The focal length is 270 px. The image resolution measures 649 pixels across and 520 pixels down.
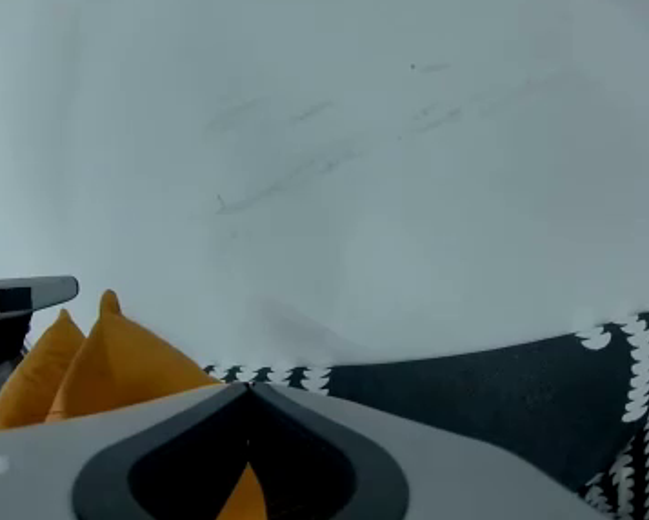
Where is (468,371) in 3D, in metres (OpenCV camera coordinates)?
(0.206, 0.153, 0.367)

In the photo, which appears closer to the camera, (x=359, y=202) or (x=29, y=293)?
(x=29, y=293)

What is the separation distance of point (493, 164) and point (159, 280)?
527 mm

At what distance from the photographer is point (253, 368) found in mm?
475

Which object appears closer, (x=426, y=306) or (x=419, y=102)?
(x=419, y=102)

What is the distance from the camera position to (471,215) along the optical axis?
295mm

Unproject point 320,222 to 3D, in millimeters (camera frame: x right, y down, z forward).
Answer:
(-4, -45, 332)

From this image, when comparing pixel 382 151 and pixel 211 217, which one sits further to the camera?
pixel 211 217

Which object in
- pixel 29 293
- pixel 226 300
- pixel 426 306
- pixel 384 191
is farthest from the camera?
pixel 226 300

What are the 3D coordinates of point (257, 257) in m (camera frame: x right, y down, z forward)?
(-0.093, -0.004, 0.373)

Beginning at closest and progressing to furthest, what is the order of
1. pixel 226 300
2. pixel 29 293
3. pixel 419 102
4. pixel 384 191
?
pixel 29 293
pixel 419 102
pixel 384 191
pixel 226 300

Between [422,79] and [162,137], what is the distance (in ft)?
1.071

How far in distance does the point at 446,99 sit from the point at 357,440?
11.60 inches

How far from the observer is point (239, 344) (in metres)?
0.466

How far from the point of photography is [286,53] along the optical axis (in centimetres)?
25.0

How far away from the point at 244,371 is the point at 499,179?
47.9 centimetres

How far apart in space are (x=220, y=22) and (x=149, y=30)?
0.362ft

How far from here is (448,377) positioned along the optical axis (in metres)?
0.373

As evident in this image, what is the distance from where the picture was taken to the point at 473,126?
0.836 ft

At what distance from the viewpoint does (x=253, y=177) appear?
32.1 centimetres

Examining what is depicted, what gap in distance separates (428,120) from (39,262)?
1002mm

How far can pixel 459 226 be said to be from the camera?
0.303 metres

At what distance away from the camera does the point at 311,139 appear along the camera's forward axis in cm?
28.9
